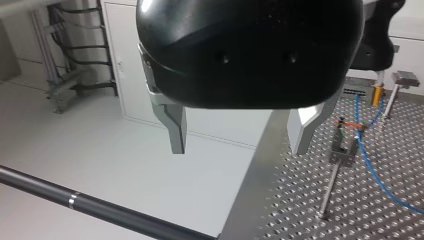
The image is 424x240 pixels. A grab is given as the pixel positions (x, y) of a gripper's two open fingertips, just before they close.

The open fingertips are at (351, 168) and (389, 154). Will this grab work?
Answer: No

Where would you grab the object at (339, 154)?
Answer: [[315, 140], [378, 142]]

